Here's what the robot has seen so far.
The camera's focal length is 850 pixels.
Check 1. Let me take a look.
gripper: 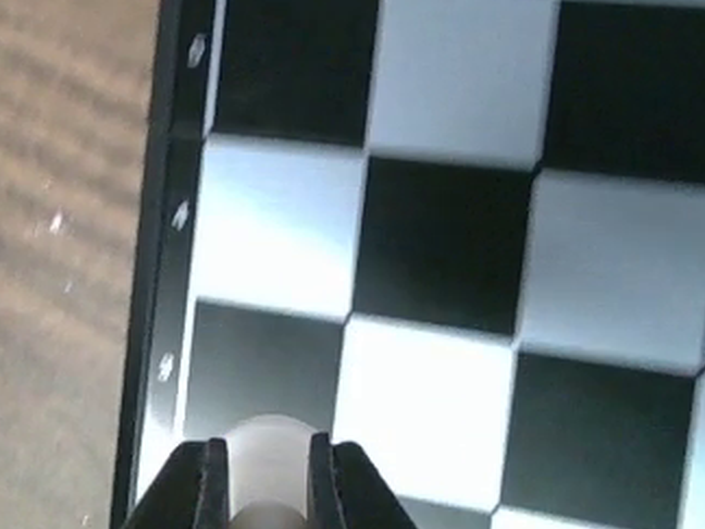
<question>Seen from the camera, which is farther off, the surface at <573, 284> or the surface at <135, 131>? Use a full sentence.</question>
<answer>Comparing the surface at <135, 131> and the surface at <573, 284>, the more distant object is the surface at <135, 131>.</answer>
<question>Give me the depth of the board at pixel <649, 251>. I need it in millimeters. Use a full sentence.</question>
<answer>The z-distance from the camera to the board at pixel <649, 251> is 159 mm.</answer>
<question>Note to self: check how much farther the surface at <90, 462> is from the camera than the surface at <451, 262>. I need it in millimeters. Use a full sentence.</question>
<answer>The front-to-back separation from the surface at <451, 262> back to the surface at <90, 462> is 34 mm.</answer>
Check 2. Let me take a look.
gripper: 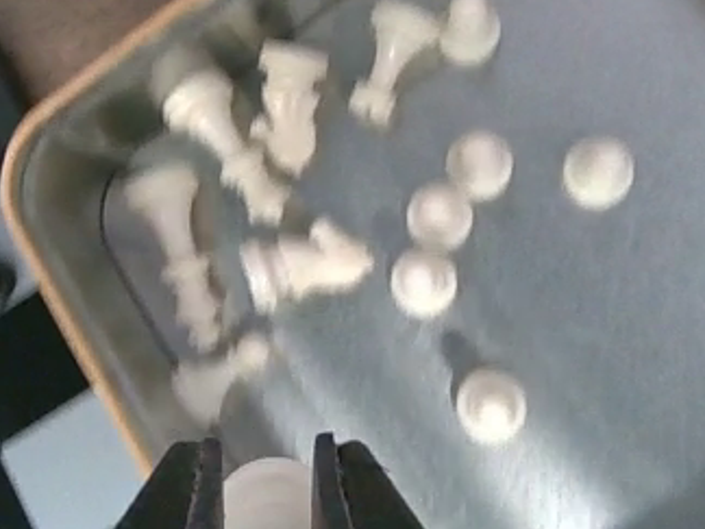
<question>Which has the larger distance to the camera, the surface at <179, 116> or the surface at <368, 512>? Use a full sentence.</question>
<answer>Comparing the surface at <179, 116> with the surface at <368, 512>, the object at greater depth is the surface at <179, 116>.</answer>
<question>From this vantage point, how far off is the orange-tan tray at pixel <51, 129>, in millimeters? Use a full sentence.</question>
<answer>The orange-tan tray at pixel <51, 129> appears at a camera distance of 181 mm.</answer>
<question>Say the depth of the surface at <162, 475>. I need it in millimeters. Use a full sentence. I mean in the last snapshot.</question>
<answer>The camera is separated from the surface at <162, 475> by 83 mm.</answer>
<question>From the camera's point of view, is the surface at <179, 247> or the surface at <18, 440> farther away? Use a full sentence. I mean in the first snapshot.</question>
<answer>Of the pair the surface at <18, 440> and the surface at <179, 247>, the one farther out is the surface at <18, 440>.</answer>
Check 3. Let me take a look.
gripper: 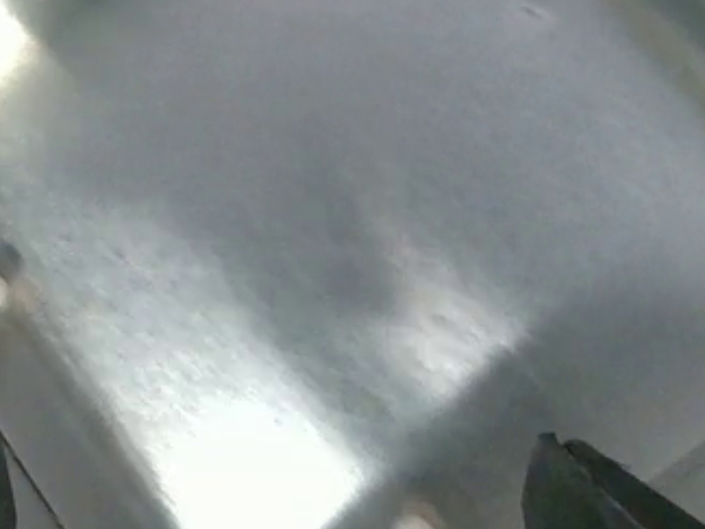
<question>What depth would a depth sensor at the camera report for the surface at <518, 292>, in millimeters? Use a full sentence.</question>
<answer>The distance between the lens and the surface at <518, 292> is 186 mm.</answer>
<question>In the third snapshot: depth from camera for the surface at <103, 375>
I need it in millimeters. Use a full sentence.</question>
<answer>The camera is separated from the surface at <103, 375> by 192 mm.</answer>
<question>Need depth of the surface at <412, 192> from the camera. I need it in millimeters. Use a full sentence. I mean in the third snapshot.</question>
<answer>The range from the camera to the surface at <412, 192> is 187 mm.</answer>
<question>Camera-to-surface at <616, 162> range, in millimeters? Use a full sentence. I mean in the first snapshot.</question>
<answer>Along the camera's viewing axis, the surface at <616, 162> is 158 mm out.</answer>
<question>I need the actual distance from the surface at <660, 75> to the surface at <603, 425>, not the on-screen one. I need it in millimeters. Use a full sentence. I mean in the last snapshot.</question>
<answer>Measured point to point, the surface at <660, 75> and the surface at <603, 425> are 74 mm apart.</answer>
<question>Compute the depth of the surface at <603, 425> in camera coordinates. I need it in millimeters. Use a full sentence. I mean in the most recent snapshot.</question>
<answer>As far as I can tell, the surface at <603, 425> is 185 mm from the camera.</answer>
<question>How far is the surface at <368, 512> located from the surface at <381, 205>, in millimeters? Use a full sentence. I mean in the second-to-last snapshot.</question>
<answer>The actual distance between the surface at <368, 512> and the surface at <381, 205> is close to 146 mm.</answer>
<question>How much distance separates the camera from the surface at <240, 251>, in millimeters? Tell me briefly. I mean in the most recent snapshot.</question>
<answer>The camera depth at the surface at <240, 251> is 190 mm.</answer>
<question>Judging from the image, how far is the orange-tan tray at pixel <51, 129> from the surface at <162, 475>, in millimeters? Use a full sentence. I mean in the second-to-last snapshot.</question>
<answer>The straight-line distance between the orange-tan tray at pixel <51, 129> and the surface at <162, 475> is 121 mm.</answer>
